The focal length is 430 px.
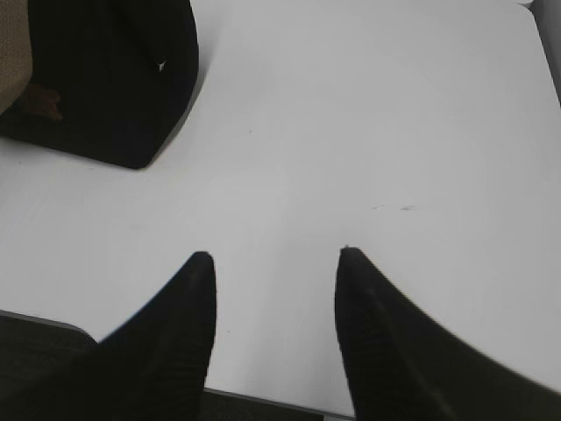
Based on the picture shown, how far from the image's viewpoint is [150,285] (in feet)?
1.12

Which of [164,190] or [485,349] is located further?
[164,190]

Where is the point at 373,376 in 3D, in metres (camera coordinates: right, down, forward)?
(0.018, 0.037, 0.087)

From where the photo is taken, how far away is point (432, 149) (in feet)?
1.42

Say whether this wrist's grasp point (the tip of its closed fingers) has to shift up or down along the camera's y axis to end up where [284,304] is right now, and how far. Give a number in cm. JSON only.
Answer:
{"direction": "down", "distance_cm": 6.1}

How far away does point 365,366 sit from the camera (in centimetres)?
9.3

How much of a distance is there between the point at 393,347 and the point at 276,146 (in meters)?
0.36

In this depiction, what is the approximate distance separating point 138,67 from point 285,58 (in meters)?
0.18

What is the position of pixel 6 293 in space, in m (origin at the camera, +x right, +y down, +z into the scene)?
(-0.211, 0.076, 0.331)

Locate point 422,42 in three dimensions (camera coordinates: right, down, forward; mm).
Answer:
(168, -183, 522)

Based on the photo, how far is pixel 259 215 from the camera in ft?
1.25

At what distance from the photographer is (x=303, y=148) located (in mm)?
425

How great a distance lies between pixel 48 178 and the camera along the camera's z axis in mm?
389

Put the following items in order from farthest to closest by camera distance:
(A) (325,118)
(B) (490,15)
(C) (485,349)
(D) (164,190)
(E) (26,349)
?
(E) (26,349), (B) (490,15), (A) (325,118), (D) (164,190), (C) (485,349)

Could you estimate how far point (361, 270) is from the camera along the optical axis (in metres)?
0.10

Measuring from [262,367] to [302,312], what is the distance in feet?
0.17

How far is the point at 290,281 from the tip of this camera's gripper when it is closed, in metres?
0.23

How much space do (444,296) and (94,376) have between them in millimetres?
330

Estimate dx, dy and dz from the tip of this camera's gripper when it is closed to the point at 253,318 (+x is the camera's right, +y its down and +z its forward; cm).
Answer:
(-2.1, 7.0, 21.0)

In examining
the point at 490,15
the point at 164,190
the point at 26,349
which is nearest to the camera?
the point at 164,190

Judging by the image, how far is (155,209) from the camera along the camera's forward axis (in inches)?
14.90

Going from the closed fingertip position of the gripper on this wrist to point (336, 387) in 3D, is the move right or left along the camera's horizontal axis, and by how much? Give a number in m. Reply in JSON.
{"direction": "right", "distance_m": 0.039}

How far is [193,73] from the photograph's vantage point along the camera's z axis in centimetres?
41.1

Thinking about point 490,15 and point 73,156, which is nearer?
point 73,156

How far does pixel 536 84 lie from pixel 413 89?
14.5cm

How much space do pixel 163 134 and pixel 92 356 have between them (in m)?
0.35

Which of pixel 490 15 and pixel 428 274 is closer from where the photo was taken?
pixel 428 274
